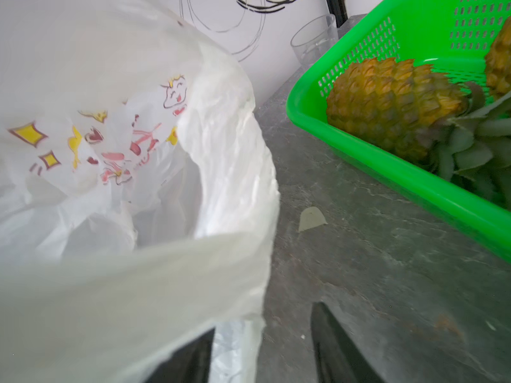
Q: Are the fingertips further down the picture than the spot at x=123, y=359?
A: No.
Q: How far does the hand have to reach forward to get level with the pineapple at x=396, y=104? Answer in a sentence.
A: In the gripper's forward direction, the gap from the tips to the pineapple at x=396, y=104 measures 6 in.
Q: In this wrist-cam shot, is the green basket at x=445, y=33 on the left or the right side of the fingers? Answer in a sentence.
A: The green basket at x=445, y=33 is positioned to the gripper's right.
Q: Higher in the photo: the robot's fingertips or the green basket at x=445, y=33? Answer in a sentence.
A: In the photo, the green basket at x=445, y=33 appears higher than the robot's fingertips.
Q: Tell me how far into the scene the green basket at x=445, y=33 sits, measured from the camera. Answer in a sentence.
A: The green basket at x=445, y=33 is at a depth of 11 in.
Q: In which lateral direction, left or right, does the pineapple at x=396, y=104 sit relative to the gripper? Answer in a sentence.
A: In the photo, the pineapple at x=396, y=104 is found to the right of the gripper.
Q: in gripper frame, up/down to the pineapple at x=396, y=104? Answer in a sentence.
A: From the hand camera's perspective, the pineapple at x=396, y=104 is offset from the gripper centerline by 3 in up.
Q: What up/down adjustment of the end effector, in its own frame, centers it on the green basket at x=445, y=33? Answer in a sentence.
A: Looking through the wrist camera, the vertical separation between the gripper's forward line and the green basket at x=445, y=33 is 5 in up.
